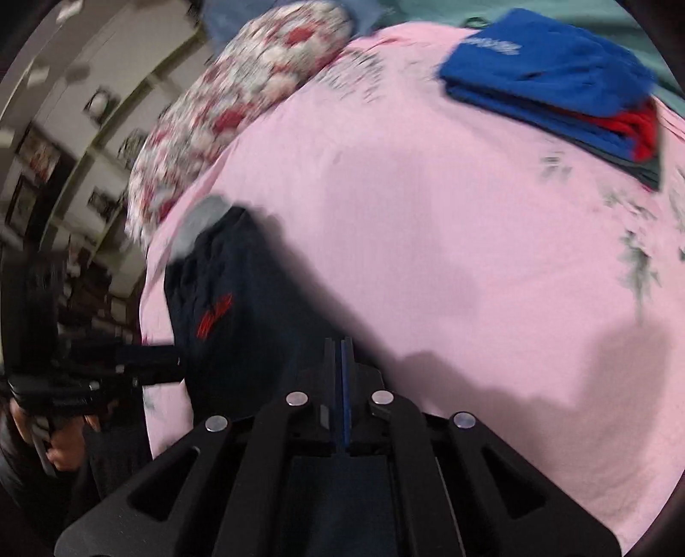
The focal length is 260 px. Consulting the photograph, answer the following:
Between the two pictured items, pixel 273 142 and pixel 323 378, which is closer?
pixel 323 378

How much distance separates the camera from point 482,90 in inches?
6.92

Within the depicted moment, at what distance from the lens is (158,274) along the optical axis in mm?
379

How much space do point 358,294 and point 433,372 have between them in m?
0.08

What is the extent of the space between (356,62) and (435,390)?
0.59 m

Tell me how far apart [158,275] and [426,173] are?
0.43m

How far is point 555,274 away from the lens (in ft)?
0.42

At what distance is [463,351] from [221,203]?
0.28m

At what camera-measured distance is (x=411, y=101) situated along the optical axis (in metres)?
0.28

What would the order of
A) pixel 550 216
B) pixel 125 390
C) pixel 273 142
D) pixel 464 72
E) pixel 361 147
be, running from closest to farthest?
pixel 125 390 → pixel 550 216 → pixel 464 72 → pixel 361 147 → pixel 273 142

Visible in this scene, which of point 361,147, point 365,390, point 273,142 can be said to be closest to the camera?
point 365,390

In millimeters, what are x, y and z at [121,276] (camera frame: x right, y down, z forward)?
(-2053, -27, 1857)

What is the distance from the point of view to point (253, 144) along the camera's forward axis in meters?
0.45

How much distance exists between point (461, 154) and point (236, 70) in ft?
2.01

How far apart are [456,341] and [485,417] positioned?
2.02 inches

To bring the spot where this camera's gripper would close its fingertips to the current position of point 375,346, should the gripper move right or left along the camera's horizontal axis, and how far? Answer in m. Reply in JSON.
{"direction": "right", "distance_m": 0.023}

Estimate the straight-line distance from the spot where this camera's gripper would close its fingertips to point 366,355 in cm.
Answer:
4.8

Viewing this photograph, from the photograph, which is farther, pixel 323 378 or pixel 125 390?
pixel 125 390

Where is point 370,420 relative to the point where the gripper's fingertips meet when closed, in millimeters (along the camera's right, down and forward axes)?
(9, 9, -53)

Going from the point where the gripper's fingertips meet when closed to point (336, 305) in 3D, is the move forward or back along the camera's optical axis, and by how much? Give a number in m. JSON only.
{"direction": "forward", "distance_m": 0.072}

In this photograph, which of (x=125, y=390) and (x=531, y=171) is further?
(x=531, y=171)

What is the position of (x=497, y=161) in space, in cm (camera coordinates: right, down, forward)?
(13.8, -10.3, 18.4)

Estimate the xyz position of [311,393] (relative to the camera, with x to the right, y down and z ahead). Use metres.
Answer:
(-0.010, 0.040, 0.086)

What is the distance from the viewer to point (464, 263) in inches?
6.56

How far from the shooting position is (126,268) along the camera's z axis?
1.83 metres

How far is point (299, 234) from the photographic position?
25.9 cm

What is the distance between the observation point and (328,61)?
0.49m
